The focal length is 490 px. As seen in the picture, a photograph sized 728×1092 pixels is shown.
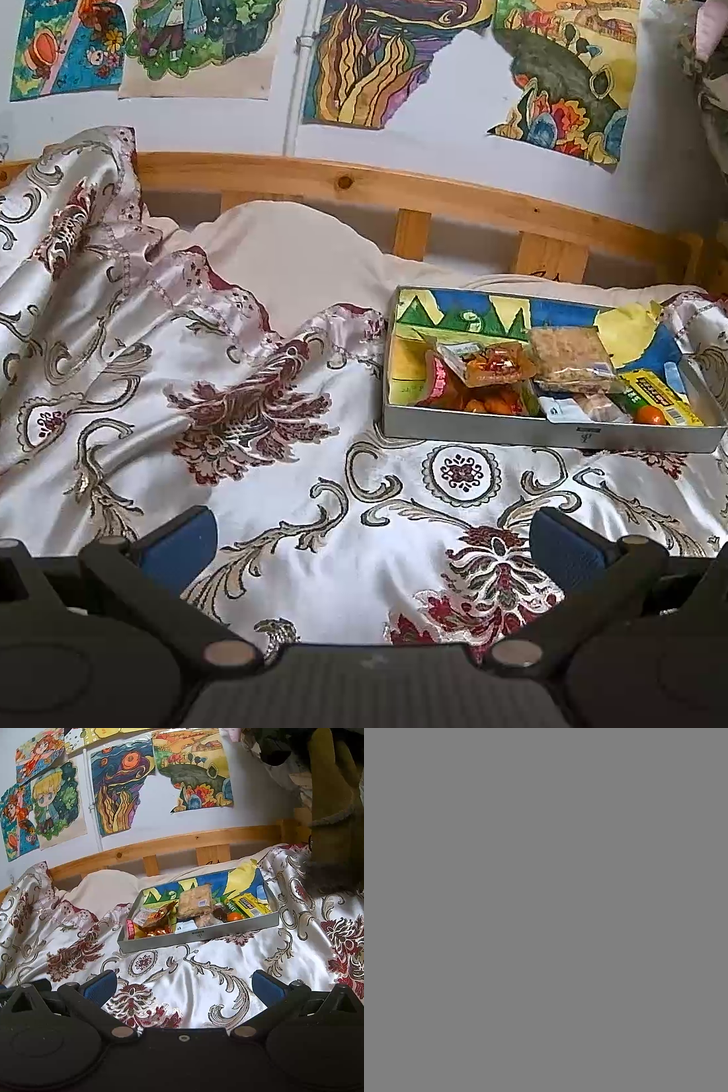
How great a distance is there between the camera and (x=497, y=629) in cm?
24.3

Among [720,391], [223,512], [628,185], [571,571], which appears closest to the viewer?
[571,571]

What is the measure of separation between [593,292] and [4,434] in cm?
72.0

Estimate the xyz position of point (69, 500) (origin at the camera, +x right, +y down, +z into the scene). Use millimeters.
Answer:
(-166, 74, 232)

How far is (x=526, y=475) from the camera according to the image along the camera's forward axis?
0.385 m

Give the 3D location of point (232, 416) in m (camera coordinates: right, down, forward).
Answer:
(-0.104, 0.041, 0.376)

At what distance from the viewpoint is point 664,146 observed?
69.1cm

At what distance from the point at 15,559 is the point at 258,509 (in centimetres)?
24.8

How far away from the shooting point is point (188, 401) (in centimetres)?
35.8

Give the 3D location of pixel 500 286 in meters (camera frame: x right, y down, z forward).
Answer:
(0.186, -0.108, 0.648)

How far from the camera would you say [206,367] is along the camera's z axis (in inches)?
16.89

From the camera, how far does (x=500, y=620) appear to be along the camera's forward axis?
0.814 ft

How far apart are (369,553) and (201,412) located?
151mm

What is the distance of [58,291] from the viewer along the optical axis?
422 millimetres

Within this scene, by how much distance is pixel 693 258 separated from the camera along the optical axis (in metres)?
0.697

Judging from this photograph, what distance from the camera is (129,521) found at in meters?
0.245

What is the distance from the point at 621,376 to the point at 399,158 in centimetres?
46.2

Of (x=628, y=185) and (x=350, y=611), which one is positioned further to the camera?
(x=628, y=185)

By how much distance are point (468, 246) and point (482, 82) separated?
274 millimetres

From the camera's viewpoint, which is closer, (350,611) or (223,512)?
(350,611)

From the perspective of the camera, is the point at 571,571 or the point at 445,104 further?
the point at 445,104

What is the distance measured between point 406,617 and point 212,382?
0.261 meters

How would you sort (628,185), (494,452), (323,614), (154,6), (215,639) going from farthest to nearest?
(628,185), (154,6), (494,452), (323,614), (215,639)
